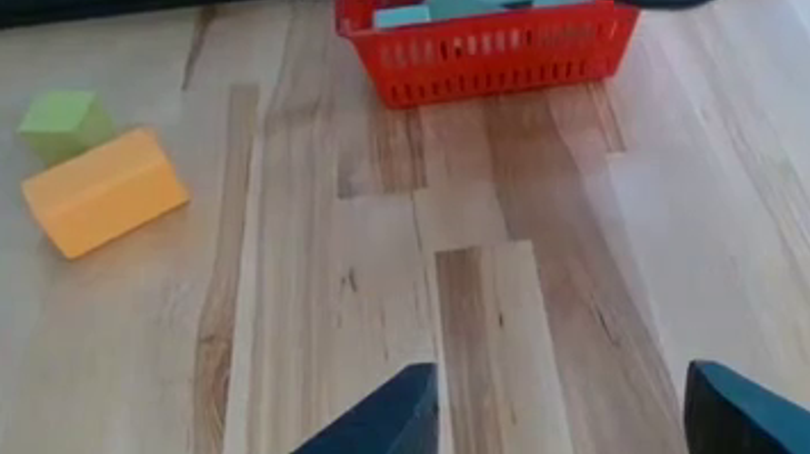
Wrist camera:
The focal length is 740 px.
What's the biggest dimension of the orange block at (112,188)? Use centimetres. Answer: 5.9 centimeters
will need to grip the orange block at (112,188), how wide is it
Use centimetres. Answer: 3.9 centimeters
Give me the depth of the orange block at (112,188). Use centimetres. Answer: 33.0 centimeters
